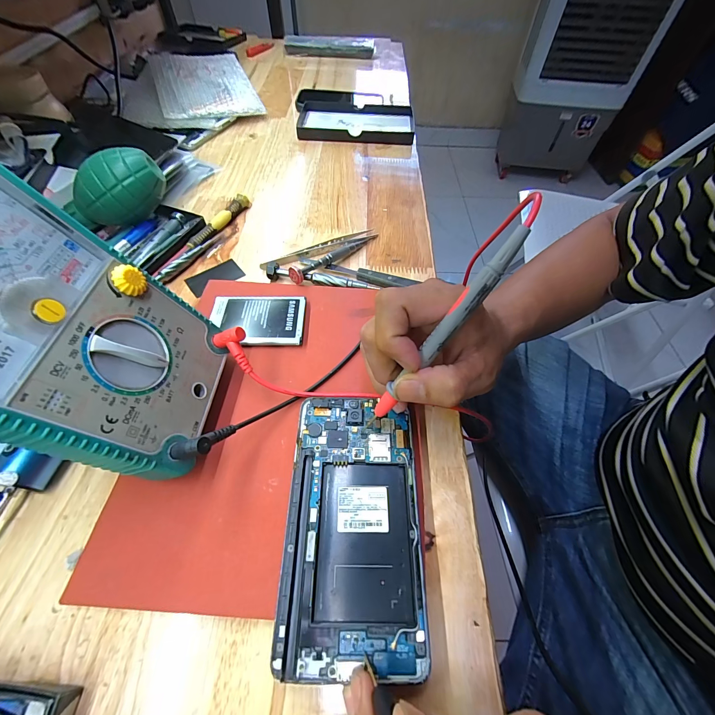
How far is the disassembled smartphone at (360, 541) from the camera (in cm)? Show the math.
Edges: (348, 400), (346, 682)
Physical span across the line of sight ≈ 16.9 cm
Apparent span = √((348 - 346)² + (682 - 400)²) = 282 px
Focal length ≈ 320 px
Depth = focal length × physical span / apparent span = 320 × 16.9 / 282 = 19.2 cm
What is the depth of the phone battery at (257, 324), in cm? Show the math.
Edges: (209, 318), (304, 318)
Physical span across the line of sight ≈ 8.1 cm
Apparent span = 304 - 209 = 95 px
Depth = focal length × physical span / apparent span = 320 × 8.1 / 95 = 27.3 cm
